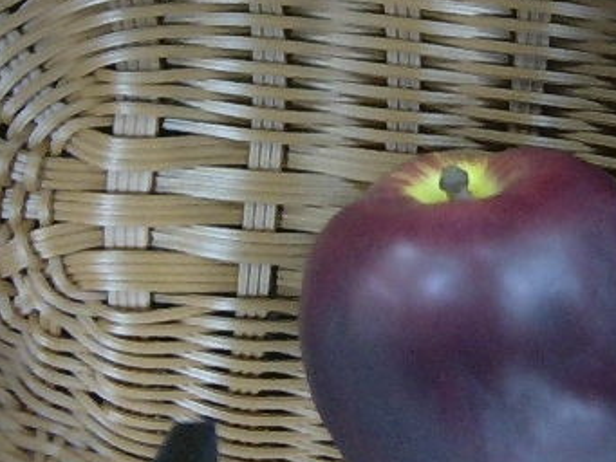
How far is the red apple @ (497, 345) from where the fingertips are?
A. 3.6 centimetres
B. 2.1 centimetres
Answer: B. 2.1 centimetres
